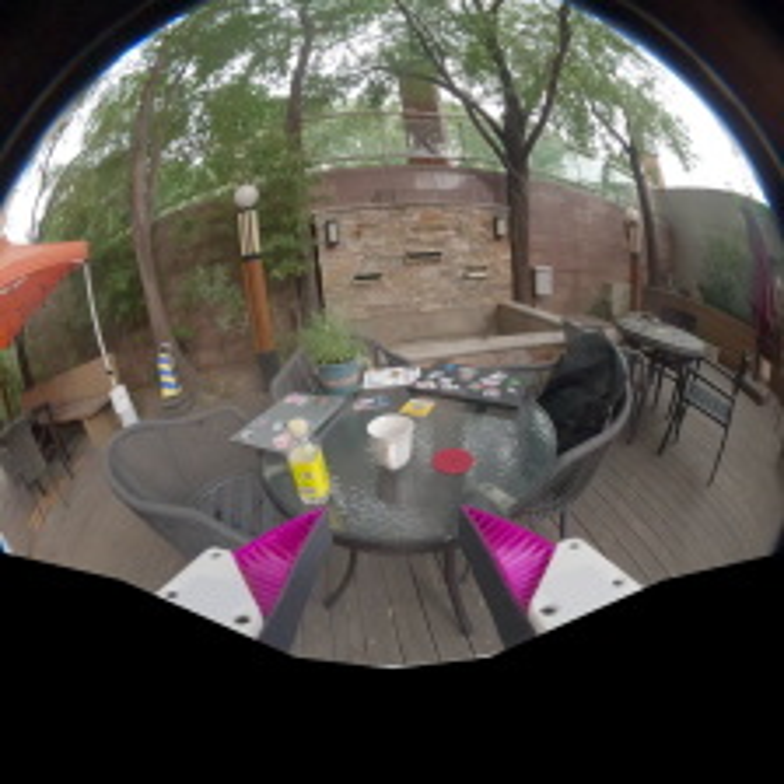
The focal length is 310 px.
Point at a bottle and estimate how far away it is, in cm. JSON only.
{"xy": [306, 460], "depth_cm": 51.2}
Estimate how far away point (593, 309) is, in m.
4.161
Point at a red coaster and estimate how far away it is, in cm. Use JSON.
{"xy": [446, 460], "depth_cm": 64.9}
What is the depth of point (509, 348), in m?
2.582
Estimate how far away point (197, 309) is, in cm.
257.4
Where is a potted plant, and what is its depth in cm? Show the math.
Location: (327, 341)
Endpoints: (315, 363), (358, 340)
Apparent span = √((358 - 315)² + (363 - 340)²) = 49 px
Physical span ≈ 15.9 cm
Distance from the camera = focal length × physical span / apparent span = 310 × 15.9 / 49 = 100.6 cm
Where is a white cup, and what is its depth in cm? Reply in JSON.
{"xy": [390, 435], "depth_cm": 64.8}
